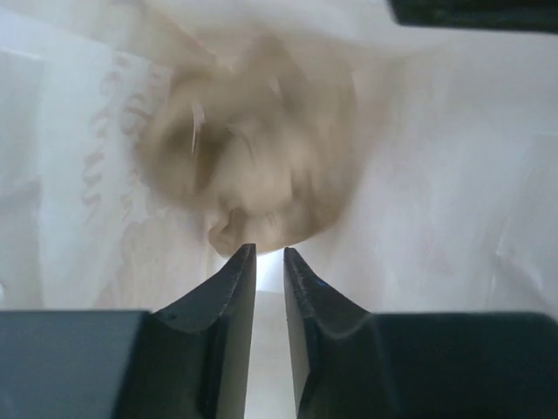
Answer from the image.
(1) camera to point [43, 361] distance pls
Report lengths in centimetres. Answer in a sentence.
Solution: Point [43, 361] lies at roughly 3.0 centimetres from the camera.
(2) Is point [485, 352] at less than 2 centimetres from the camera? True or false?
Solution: False.
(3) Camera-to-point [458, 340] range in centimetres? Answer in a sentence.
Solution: Relative to the camera, point [458, 340] sits at a depth of 3.2 centimetres.
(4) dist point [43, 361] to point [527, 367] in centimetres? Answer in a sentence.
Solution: The Euclidean distance from point [43, 361] to point [527, 367] measures 4.3 centimetres.
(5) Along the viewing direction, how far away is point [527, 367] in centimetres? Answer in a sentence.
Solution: The scene depth at point [527, 367] is 3.0 centimetres.
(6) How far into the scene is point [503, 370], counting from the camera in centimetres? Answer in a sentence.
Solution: In this image, the depth of point [503, 370] is roughly 3.0 centimetres.
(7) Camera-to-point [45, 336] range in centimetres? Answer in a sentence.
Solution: The z-distance from the camera to point [45, 336] is 3.2 centimetres.
